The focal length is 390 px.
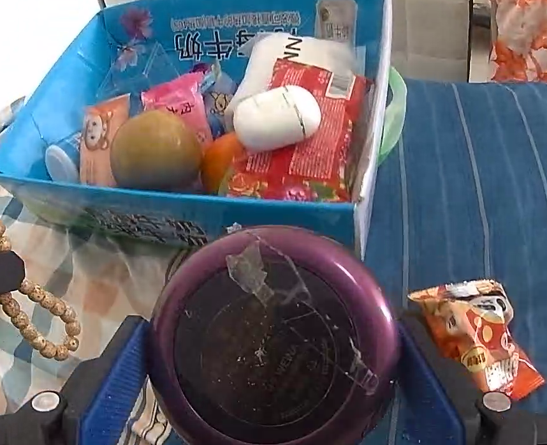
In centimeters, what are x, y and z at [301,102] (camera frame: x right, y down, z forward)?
(1.8, -7.6, 24.2)

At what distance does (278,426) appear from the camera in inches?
3.74

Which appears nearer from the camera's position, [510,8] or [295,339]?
[295,339]

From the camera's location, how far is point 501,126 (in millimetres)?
336

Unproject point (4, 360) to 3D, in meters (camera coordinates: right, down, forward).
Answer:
(-0.251, 0.130, 0.288)

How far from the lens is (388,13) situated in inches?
11.78

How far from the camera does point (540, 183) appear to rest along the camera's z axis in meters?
0.291

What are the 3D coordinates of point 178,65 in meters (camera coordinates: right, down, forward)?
(-0.110, -0.183, 0.424)

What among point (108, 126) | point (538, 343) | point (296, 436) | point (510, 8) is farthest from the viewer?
point (510, 8)

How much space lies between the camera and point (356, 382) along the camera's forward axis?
3.69 inches

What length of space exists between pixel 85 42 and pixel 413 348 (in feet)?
1.521

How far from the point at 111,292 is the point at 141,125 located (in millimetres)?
148

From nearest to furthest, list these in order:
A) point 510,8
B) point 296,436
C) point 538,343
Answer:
1. point 296,436
2. point 538,343
3. point 510,8

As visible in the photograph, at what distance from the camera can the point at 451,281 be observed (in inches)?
10.45

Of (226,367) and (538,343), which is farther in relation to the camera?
(538,343)

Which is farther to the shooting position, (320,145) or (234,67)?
(234,67)

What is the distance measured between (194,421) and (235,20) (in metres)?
0.384

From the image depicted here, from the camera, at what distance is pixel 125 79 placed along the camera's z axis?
0.418m

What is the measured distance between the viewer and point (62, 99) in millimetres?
374

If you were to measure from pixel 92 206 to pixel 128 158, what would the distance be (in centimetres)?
5.4

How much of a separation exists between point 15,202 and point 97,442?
0.453 m

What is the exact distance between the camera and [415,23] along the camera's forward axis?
2.286 ft

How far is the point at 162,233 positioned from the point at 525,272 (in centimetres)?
28.3
